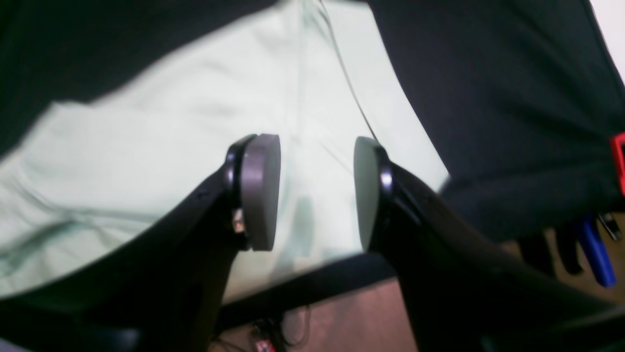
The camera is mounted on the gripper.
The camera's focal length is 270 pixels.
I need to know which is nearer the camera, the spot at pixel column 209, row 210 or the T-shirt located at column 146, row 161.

The spot at pixel column 209, row 210

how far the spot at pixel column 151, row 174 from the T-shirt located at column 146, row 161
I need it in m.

Around 0.01 m

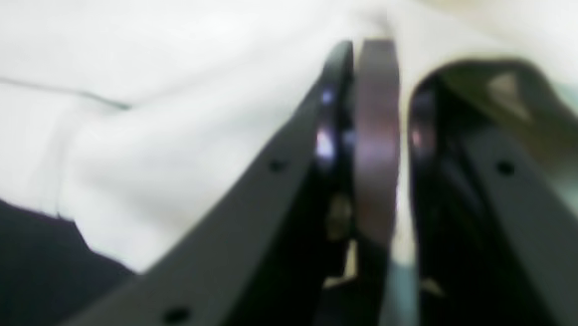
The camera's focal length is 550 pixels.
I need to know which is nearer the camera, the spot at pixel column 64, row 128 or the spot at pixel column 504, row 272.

The spot at pixel column 504, row 272

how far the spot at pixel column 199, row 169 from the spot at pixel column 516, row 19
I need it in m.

Around 0.10 m

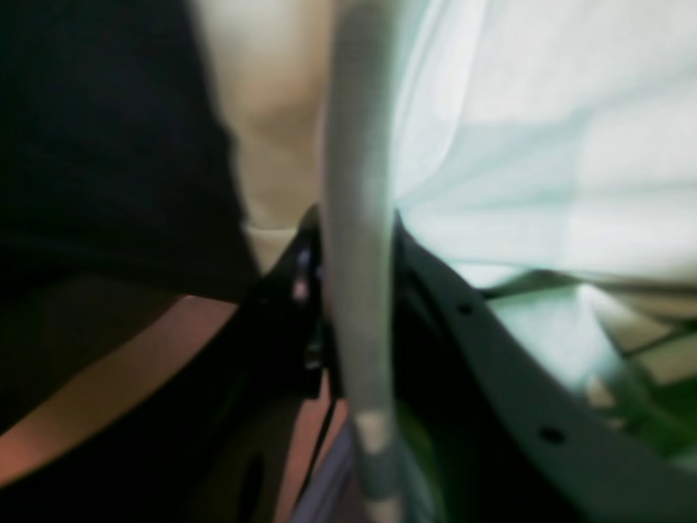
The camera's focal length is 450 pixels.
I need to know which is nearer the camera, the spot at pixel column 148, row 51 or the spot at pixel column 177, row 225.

The spot at pixel column 148, row 51

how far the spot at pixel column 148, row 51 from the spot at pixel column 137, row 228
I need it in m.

Around 0.10 m

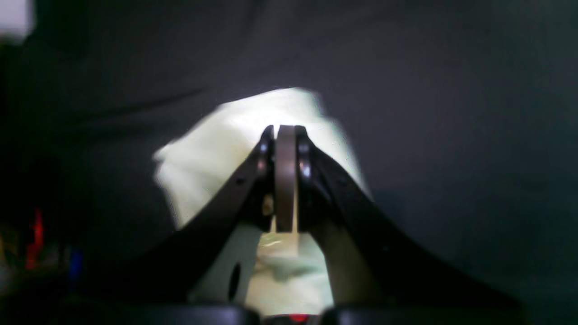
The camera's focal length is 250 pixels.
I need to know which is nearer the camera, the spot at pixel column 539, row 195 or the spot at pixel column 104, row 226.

The spot at pixel column 539, row 195

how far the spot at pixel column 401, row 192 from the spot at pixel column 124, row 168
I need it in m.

Around 0.36 m

